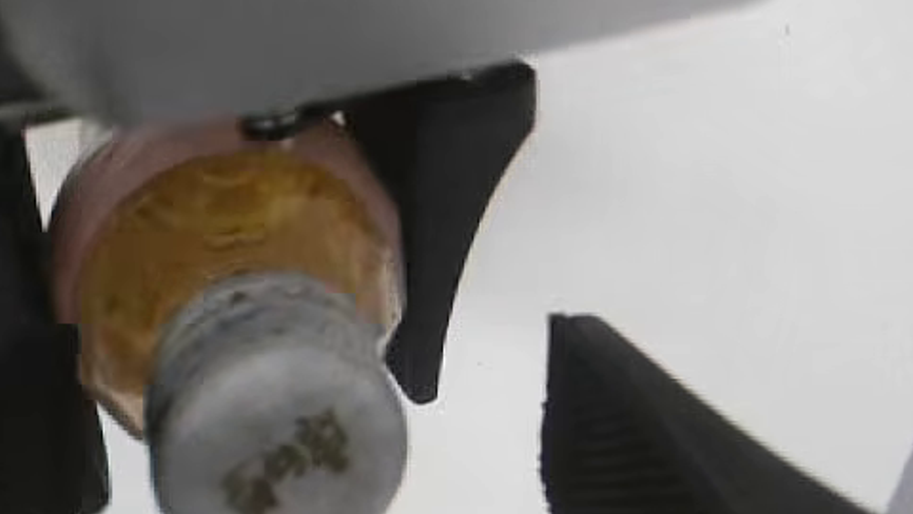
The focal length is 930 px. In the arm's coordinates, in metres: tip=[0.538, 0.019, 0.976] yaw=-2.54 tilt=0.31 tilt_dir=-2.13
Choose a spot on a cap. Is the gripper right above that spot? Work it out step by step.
Cap: at (272, 446)
Spot straight below the gripper: (321, 392)
Offset right in the image ~ -0.011 m
Offset up in the image ~ 0.004 m
Image right, in the arm's axes = (cos(yaw), sin(yaw)) = (cos(-2.54), sin(-2.54)) = (-0.824, -0.566)
Image up, in the arm's axes = (-sin(yaw), cos(yaw)) = (0.566, -0.824)
Move = offset right * image right + offset up * image up = -0.011 * (-0.824, -0.566) + 0.004 * (0.566, -0.824) = (0.011, 0.003) m
New position = tip + move = (0.538, 0.019) + (0.011, 0.003) = (0.549, 0.022) m
Distance to move = sqrt(0.011**2 + 0.003**2) = 0.011 m
Lined up (within 0.02 m)? 0.011 < 0.02, so yes
